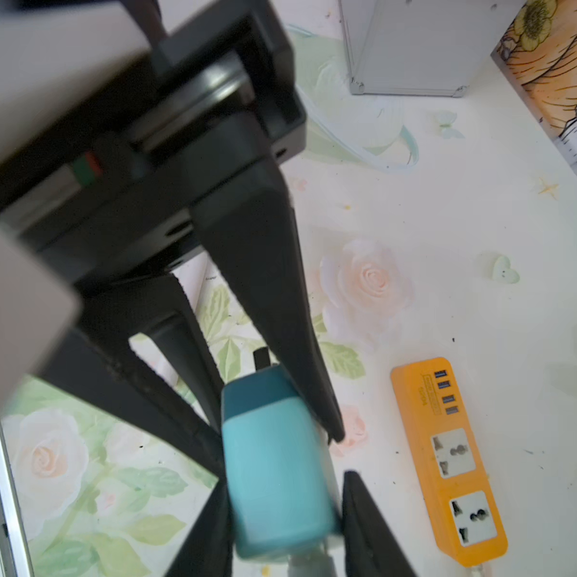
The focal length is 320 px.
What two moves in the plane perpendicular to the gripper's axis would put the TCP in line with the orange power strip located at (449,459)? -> Go 14.3 cm right and 15.9 cm down.
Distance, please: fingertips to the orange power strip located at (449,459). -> That's about 25.5 cm.
